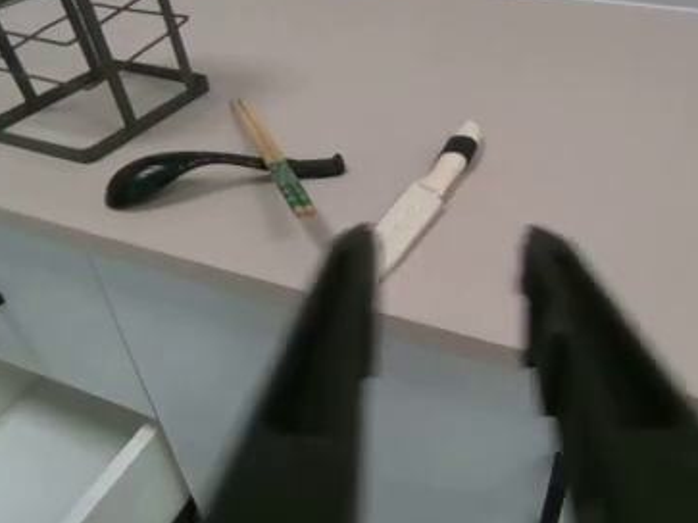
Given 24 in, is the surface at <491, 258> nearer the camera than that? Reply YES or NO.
YES.
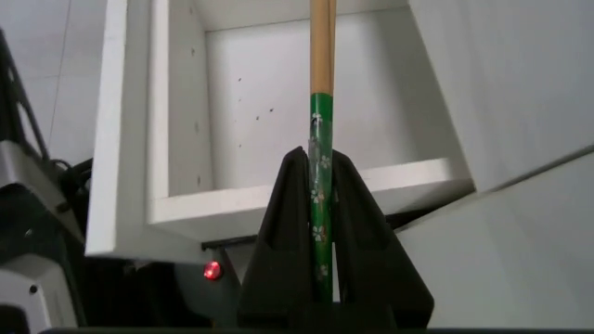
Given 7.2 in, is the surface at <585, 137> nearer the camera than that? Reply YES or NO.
YES.
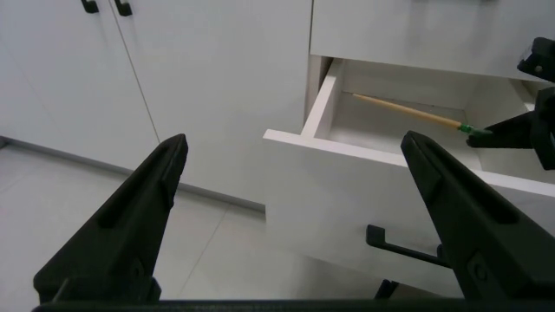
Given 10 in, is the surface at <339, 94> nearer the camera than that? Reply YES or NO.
NO.
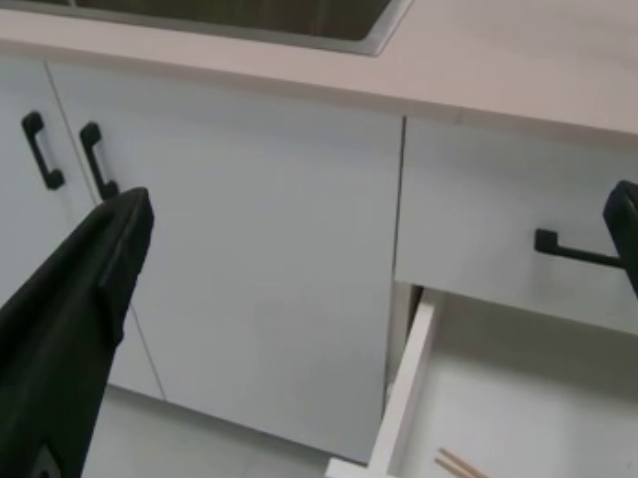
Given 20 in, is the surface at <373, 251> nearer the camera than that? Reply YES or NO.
NO.
